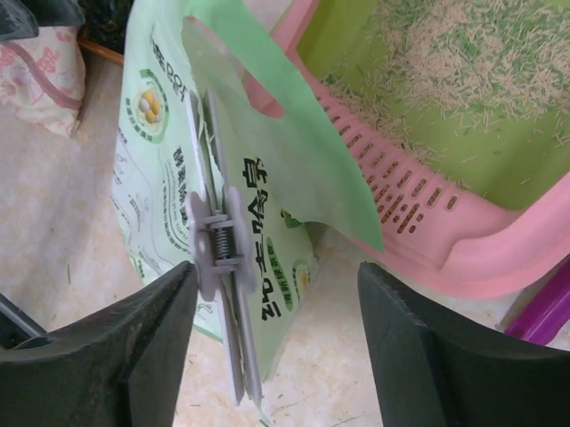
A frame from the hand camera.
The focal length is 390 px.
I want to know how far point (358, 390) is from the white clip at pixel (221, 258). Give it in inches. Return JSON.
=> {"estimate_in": 10.4}
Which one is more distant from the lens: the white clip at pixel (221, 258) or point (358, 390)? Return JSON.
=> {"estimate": "point (358, 390)"}
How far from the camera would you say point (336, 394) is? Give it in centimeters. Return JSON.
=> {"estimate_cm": 35.9}
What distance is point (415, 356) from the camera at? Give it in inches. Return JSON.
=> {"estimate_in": 3.4}
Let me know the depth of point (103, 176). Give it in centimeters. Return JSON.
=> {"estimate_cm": 51.2}
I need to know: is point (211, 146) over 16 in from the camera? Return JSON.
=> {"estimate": false}
